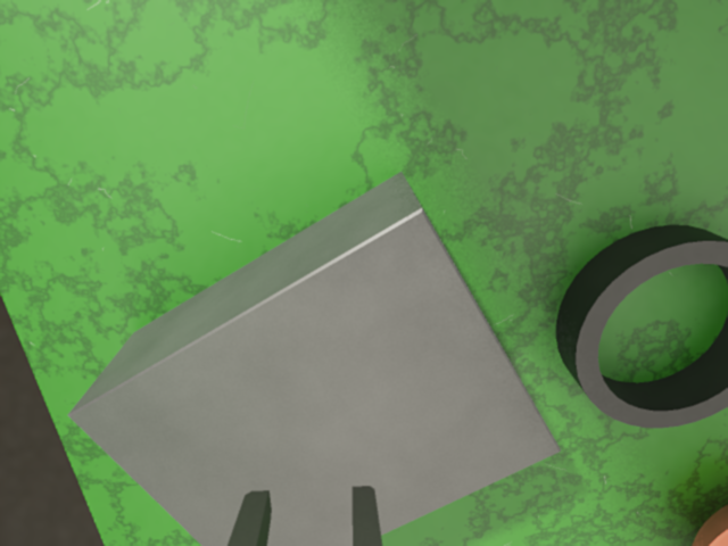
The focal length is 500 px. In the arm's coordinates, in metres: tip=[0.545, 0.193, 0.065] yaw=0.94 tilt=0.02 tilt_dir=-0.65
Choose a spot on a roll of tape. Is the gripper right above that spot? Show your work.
Roll of tape: at (601, 298)
Spot straight below the gripper: (324, 326)
Error right in the image ≈ 0.117 m
Error up in the image ≈ -0.013 m, after correcting for the viewing angle (in raw pixels, the point is above the landing spot)
Image right, in the arm's axes = (cos(yaw), sin(yaw)) = (cos(0.94), sin(0.94)) = (0.590, 0.808)
Image up, in the arm's axes = (-sin(yaw), cos(yaw)) = (-0.808, 0.590)
Move = error right × image right + error up × image up = 0.117 × (0.590, 0.808) + (-0.013) × (-0.808, 0.590) = (0.080, 0.087) m
Goal = tip + move = (0.545, 0.193) + (0.080, 0.087) = (0.625, 0.280) m
Distance to move = √(0.080² + 0.087²) = 0.118 m
Lined up (within 0.02 m)? 0.118 ≥ 0.02, so no
